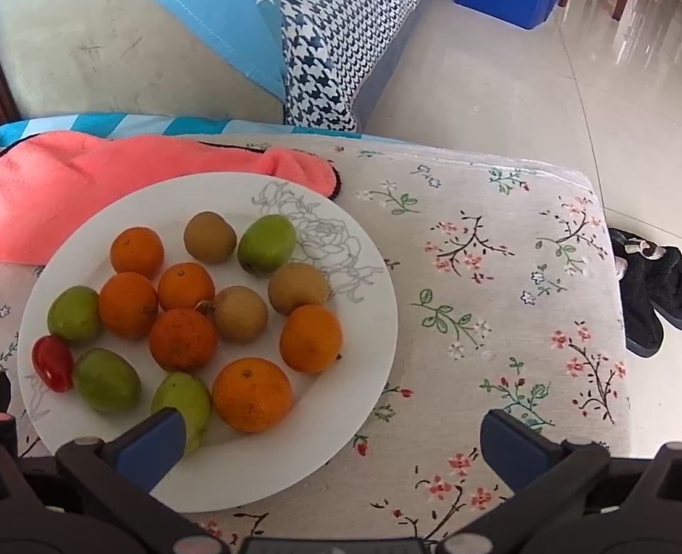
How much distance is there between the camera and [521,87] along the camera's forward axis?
1.097 meters

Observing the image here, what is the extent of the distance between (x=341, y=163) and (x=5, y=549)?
310mm

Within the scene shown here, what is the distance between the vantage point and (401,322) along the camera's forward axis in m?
0.246

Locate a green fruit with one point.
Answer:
[182, 406]

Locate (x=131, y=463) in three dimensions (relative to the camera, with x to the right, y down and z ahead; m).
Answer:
(-0.046, 0.041, 0.088)

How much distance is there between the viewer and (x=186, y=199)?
10.95 inches

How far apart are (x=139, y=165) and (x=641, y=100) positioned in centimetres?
151.1

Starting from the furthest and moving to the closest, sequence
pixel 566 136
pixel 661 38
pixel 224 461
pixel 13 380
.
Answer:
pixel 661 38 → pixel 566 136 → pixel 13 380 → pixel 224 461

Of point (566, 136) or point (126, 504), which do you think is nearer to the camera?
point (126, 504)

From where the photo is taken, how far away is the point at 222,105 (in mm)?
370

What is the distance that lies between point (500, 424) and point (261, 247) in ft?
0.535

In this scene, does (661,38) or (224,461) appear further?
(661,38)

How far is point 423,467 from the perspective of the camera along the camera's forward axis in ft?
0.644

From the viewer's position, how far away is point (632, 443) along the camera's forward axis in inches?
20.79

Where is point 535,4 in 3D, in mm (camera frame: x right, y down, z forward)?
(678, -960, 1296)

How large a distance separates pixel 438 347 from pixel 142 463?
0.174 m

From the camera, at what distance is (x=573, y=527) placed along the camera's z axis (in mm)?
54

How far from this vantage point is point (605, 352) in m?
0.237
